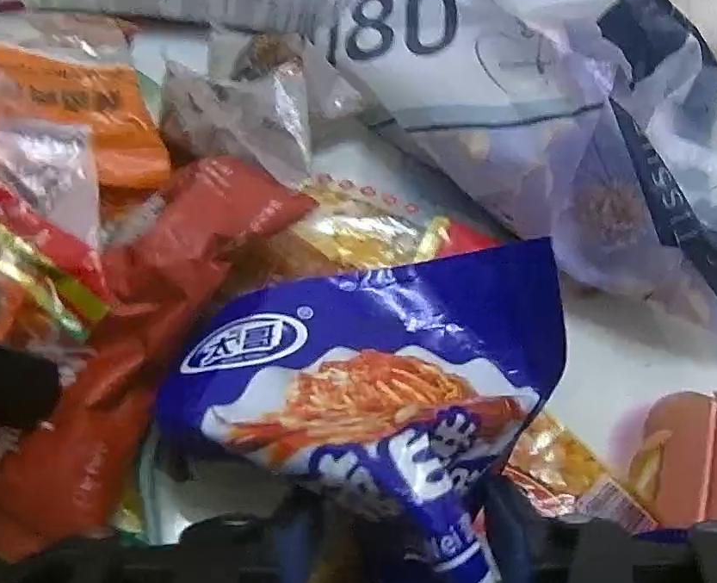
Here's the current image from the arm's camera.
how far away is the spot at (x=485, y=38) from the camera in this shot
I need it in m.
Approximately 0.24 m.
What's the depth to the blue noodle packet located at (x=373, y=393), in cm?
Roughly 13 cm.
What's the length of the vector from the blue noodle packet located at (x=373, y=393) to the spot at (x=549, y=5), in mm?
Roughly 175 mm in a straight line.
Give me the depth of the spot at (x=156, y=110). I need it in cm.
About 25 cm from the camera.
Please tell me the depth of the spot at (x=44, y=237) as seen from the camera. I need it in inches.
Depth: 6 in.
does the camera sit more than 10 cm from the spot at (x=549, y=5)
yes
